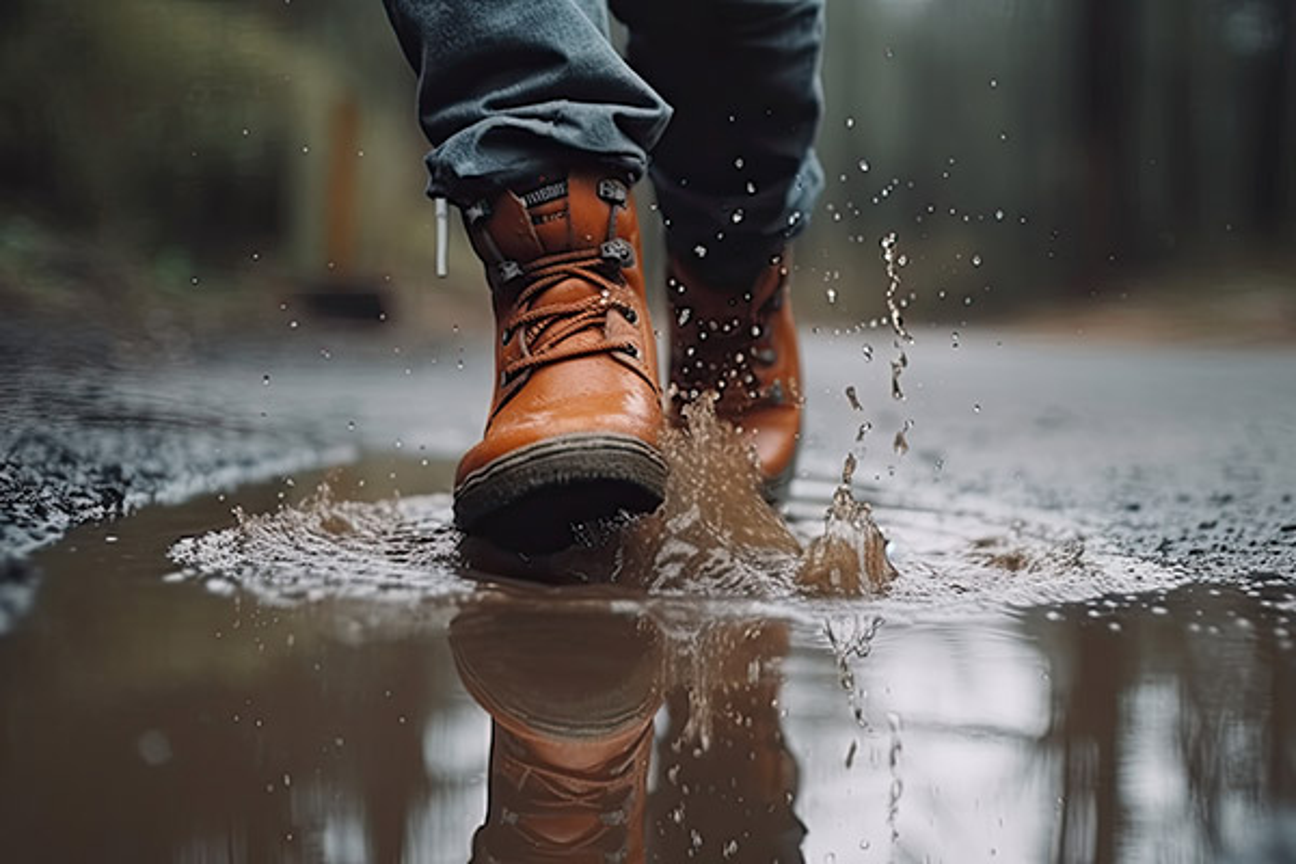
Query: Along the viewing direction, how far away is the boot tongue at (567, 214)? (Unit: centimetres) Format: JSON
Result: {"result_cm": 138}
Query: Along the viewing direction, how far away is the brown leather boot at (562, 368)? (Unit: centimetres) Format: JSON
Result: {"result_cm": 135}
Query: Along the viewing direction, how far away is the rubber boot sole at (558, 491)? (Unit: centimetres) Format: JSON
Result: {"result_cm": 128}
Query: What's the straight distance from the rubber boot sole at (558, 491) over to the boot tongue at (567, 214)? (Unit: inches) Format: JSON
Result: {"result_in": 7}
